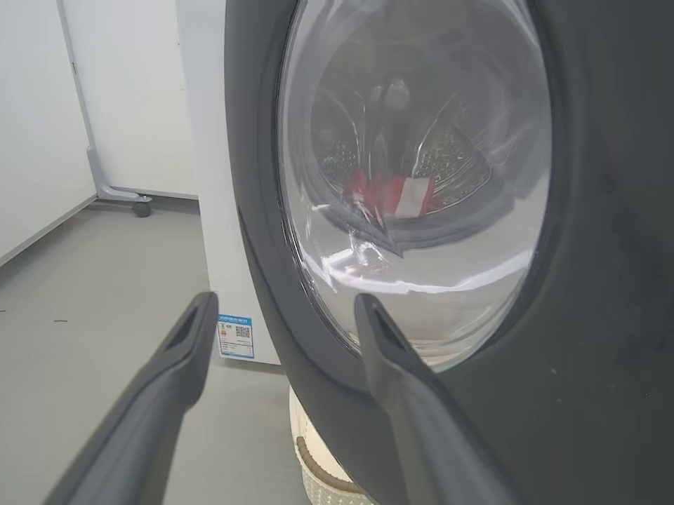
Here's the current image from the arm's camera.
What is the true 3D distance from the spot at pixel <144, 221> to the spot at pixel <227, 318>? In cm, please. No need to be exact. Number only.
71
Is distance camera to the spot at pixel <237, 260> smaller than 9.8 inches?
No
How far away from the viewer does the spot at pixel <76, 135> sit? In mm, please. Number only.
915
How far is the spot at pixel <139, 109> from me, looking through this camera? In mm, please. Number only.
912
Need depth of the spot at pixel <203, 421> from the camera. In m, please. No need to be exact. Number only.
0.55
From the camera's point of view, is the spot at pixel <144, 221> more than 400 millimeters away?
Yes
